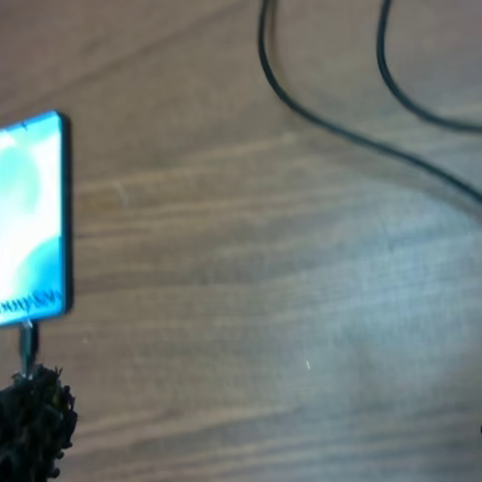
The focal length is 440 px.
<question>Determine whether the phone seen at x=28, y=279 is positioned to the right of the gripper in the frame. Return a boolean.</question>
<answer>false</answer>
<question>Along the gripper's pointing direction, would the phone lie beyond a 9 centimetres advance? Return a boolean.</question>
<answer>true</answer>
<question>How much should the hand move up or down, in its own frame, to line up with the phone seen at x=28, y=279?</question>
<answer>down 8.6 centimetres</answer>
